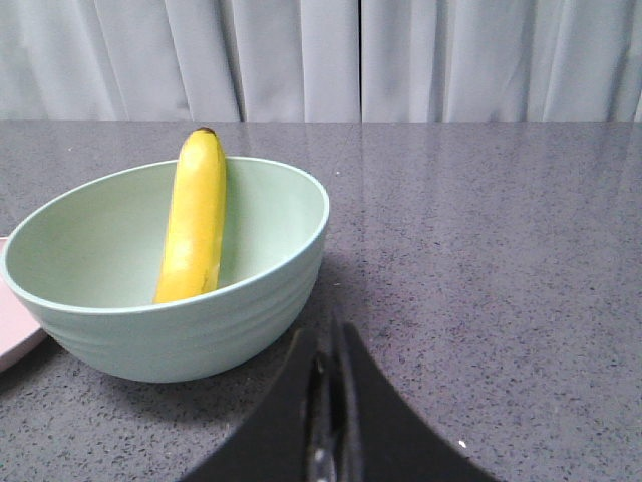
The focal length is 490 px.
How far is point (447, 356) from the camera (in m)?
0.332
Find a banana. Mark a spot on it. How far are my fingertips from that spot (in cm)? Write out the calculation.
Where the fingertips would meet: pixel (330, 365), depth ≈ 11.7 cm
Banana: pixel (191, 263), depth ≈ 34.3 cm
Ahead = object depth − fingertip depth = 34.3 − 11.7 = 22.6 cm
Right of the fingertips ≈ -9.1 cm
Down from the fingertips ≈ -0.8 cm
Distance = √(ahead² + right² + down²) = √(22.6² + (-9.1)² + (-0.8)²) = 24.4 cm
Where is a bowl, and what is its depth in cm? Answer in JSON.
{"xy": [81, 261], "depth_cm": 35.8}
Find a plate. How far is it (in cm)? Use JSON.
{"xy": [16, 326], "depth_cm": 37.6}
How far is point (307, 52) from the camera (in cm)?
74.1
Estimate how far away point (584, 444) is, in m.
0.271
